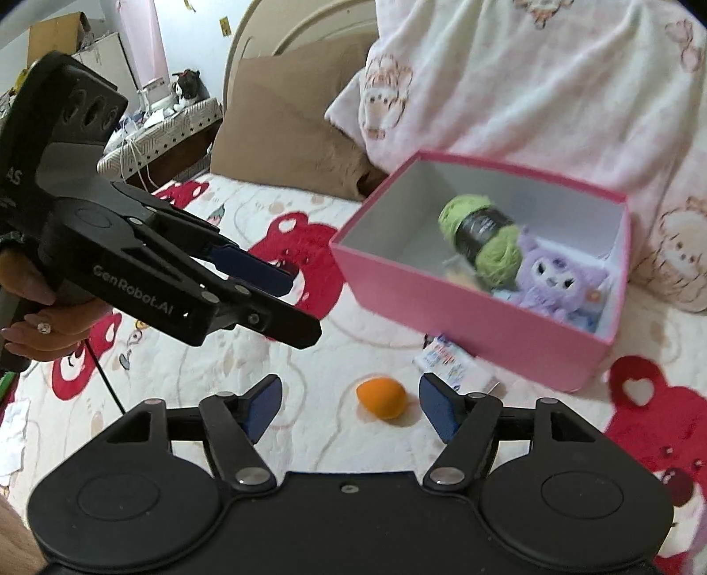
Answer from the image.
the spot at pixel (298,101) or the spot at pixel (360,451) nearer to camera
the spot at pixel (360,451)

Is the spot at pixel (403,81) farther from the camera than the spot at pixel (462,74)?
yes

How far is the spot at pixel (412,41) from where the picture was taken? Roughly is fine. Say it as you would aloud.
thirty-four centimetres

